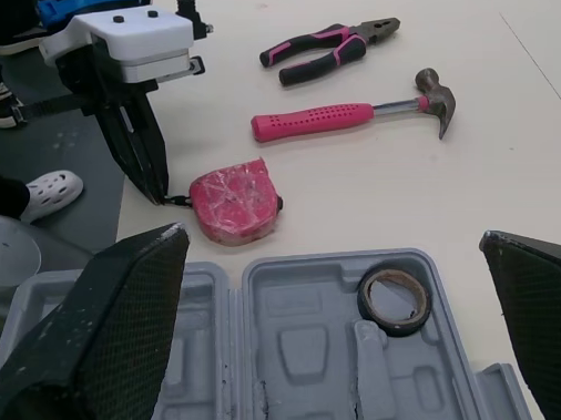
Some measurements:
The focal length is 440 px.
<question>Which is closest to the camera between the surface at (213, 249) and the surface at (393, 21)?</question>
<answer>surface at (213, 249)</answer>
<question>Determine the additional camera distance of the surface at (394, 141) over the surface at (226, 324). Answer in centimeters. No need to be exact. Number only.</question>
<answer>11</answer>
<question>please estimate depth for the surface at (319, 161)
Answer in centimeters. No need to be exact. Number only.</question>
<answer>34</answer>
